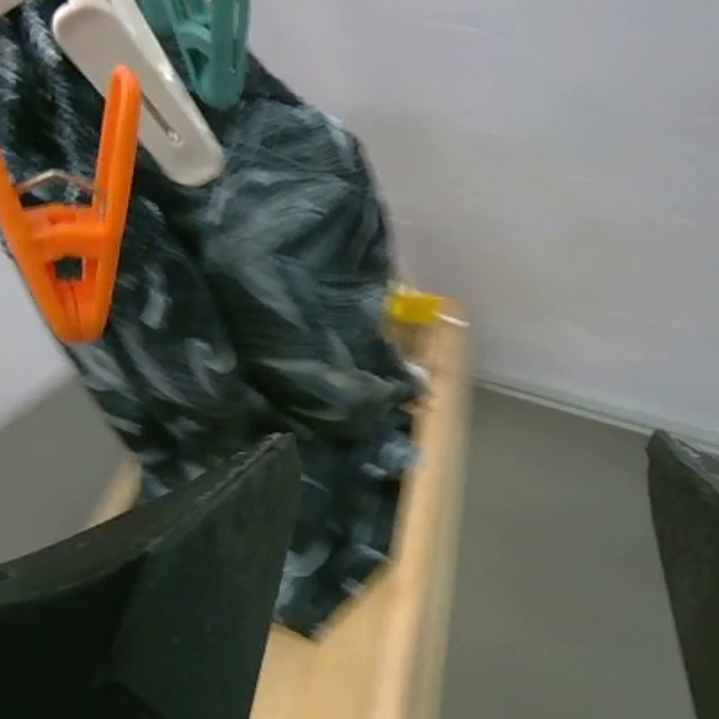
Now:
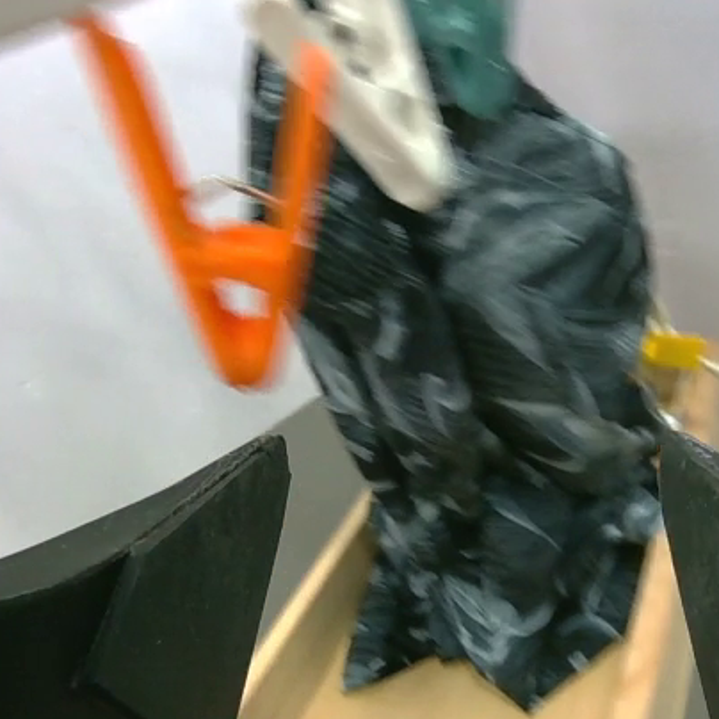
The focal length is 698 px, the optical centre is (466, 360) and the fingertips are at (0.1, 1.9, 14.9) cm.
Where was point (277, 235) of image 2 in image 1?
[92, 213]
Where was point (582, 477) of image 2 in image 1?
[344, 425]
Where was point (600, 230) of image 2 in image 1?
[342, 203]
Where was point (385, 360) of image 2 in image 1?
[151, 329]
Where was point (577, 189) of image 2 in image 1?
[318, 168]
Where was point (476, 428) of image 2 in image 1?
[241, 388]
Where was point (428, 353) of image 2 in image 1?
[192, 320]
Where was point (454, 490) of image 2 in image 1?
[225, 450]
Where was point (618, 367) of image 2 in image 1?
[367, 324]
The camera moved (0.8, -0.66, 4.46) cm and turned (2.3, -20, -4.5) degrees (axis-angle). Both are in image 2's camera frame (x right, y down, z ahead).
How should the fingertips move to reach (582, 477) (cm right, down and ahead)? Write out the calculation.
Match in image 1: (344, 425)
Lens distortion: small
Corrected for the turn = (344, 425) rotated by (-2.3, 20, 4.5) degrees = (584, 453)
Parallax in y = 453 - 477 = -24 px
Pixels from centre = 453 - 360 = 93 px
Depth = (focal length · move down - pixels from centre · move ahead) / parallax = (698 · (-0.66) - 93 · 4.46) / (-24) = (-460.68 - 414.78) / (-24) = -875.46 / (-24) = 36.5 cm
Right of the camera = (x - centre x) · depth / focal length = (582 - 466) · 36.5 / 698 = 6.1 cm
Down from the camera = (y - centre y) · depth / focal length = (477 - 360) · 36.5 / 698 = 6.1 cm
From the fingertips = (right, down, depth) - fingertips = (6.1, 6.1, 36.5) - (0.1, 1.9, 14.9) = (6.0, 4.2, 21.6) cm
If I closed now, would that point be between the fingertips? no
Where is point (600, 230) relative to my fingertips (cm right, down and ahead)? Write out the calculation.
Match in image 1: (342, 203)
Lens distortion: small
Corrected for the turn = (342, 203) rotated by (-2.3, 20, 4.5) degrees = (600, 233)
Parallax in y = 233 - 230 = 3 px, too small to triangulate
Depth by eye ≈ 27.3 cm
Right of the camera = (x - centre x) · depth / focal length = (600 - 466) · 27.3 / 698 = 5.2 cm
Down from the camera = (y - centre y) · depth / focal length = (230 - 360) · 27.3 / 698 = -5.1 cm
From the fingertips = (right, down, depth) - fingertips = (5.2, -5.1, 27.3) - (0.1, 1.9, 14.9) = (5.1, -7.0, 12.4) cm
If I closed now, would that point be between the fingertips? no
